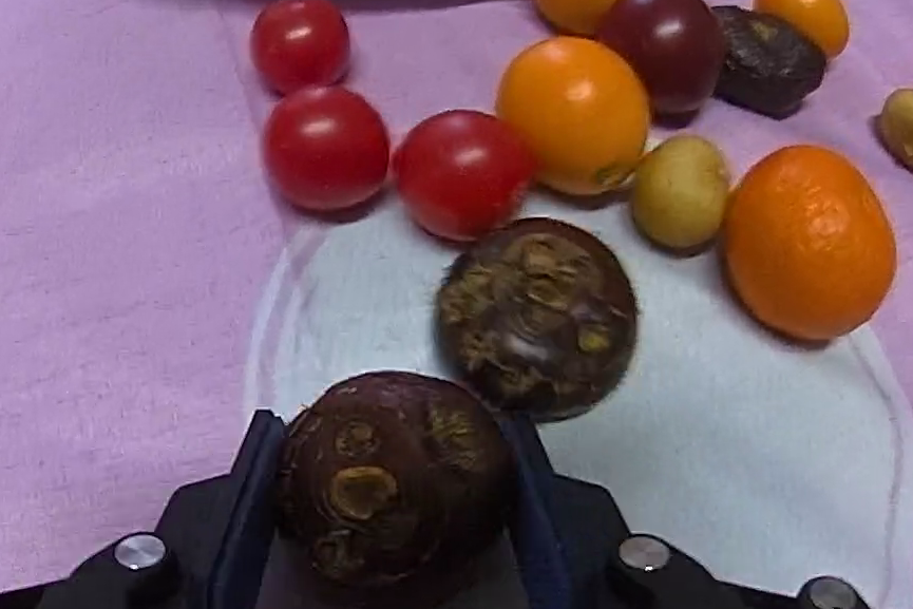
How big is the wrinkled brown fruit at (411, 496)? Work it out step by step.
Real span: about 3.9 cm
Edges: (281, 458), (505, 525)
Span in the image = sqrt((505 - 281)^2 + (525 - 458)^2) = 234 px
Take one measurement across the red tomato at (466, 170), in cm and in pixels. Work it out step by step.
Real span: about 2.9 cm
Edges: (404, 202), (523, 142)
Span in the image = sqrt((523 - 404)^2 + (202 - 142)^2) = 133 px
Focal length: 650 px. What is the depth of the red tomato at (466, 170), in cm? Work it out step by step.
Depth = focal length * real span / span in the image = 650 * 2.9 / 133 = 14.2 cm
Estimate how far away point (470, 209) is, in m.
0.14
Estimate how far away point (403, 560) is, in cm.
9.4
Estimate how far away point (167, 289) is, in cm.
14.4
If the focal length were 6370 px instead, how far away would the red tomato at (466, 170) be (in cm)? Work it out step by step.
Depth = focal length * real span / span in the image = 6370 * 2.9 / 133 = 138.9 cm
